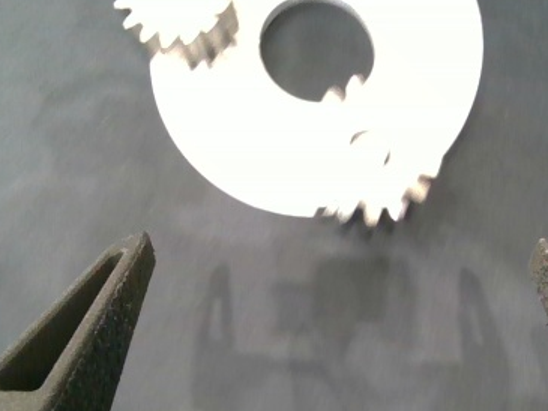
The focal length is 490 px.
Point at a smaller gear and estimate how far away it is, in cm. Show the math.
Location: (183, 24)
Edge pixels: (134, 32), (236, 32)
Apparent span = 236 - 134 = 102 px
Actual span ~ 4.1 cm
Distance = focal length * actual span / apparent span = 490 * 4.1 / 102 = 19.7 cm
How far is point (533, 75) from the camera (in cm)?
21.5
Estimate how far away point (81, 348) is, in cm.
8.5
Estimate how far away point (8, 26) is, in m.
0.22
